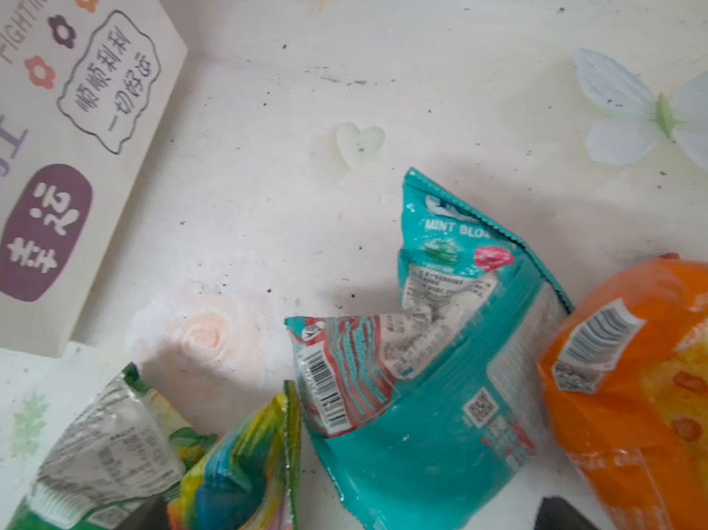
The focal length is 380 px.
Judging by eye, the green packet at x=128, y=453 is 17.1 centimetres from the camera.
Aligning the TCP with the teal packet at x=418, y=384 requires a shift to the right.
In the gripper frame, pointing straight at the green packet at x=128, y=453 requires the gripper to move down.
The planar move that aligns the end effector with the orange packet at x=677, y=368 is 12.2 centimetres right and 0.3 centimetres up.
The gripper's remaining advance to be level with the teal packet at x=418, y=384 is 5.4 centimetres.
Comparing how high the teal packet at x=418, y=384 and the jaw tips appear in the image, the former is higher.
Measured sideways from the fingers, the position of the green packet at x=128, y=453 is 9.8 centimetres left.
